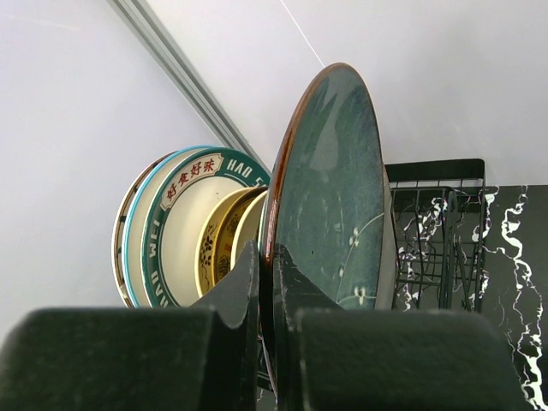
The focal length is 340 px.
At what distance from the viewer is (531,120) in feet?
1.424

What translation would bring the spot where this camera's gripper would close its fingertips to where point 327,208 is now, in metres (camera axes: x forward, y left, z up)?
(0.050, -0.033, 0.019)

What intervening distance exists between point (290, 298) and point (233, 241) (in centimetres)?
21.4

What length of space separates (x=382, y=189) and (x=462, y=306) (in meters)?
0.324

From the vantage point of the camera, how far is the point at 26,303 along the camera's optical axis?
377mm

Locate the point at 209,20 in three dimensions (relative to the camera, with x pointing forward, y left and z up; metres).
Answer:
(0.460, 0.092, 0.261)

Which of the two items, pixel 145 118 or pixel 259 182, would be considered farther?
pixel 145 118

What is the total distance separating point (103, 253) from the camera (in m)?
0.450

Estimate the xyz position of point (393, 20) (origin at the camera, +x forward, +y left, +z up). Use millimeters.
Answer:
(383, -137, 218)

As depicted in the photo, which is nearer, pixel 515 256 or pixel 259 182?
pixel 259 182

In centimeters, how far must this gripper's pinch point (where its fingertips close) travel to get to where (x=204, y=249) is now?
16.0

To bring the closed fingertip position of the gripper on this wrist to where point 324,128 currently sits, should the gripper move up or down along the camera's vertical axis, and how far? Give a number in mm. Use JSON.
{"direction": "up", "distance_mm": 63}

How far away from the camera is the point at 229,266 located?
0.289 m

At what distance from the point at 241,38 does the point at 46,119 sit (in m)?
0.272

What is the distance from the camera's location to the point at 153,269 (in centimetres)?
27.8

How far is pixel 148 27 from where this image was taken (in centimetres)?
47.8

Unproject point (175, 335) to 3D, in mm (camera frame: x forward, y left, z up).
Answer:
(32, 10, -12)

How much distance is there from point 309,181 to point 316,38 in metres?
0.331

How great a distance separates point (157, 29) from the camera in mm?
490

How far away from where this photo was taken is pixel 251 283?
9.5 centimetres

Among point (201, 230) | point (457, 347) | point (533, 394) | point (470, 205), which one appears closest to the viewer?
point (457, 347)

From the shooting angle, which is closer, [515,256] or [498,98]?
[498,98]

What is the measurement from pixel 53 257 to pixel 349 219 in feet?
1.205

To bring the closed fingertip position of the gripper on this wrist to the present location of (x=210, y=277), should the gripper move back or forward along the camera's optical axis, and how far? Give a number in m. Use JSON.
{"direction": "forward", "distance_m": 0.144}

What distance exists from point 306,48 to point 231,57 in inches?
4.82

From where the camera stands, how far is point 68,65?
41.3 cm

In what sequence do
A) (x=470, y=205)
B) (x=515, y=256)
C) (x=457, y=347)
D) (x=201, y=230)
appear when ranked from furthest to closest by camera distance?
(x=470, y=205), (x=515, y=256), (x=201, y=230), (x=457, y=347)
